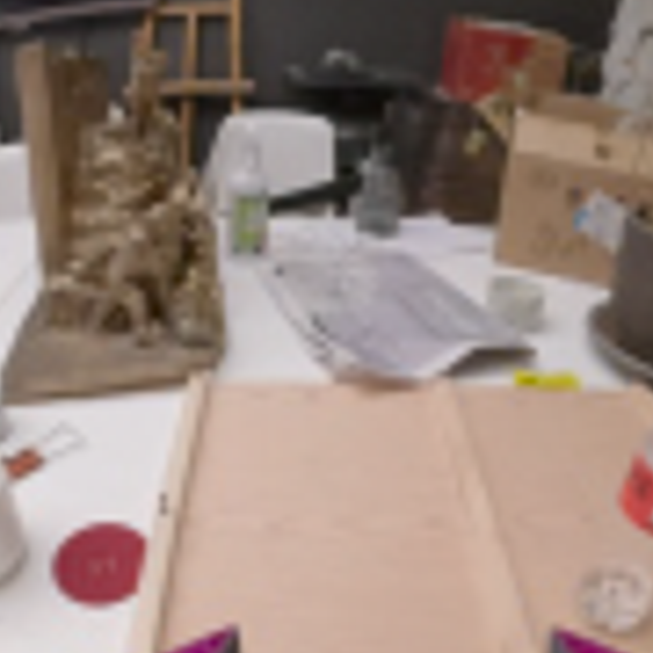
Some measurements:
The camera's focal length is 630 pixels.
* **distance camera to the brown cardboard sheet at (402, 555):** 495 millimeters
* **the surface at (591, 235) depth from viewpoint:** 1014 millimeters
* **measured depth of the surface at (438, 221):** 1301 millimeters
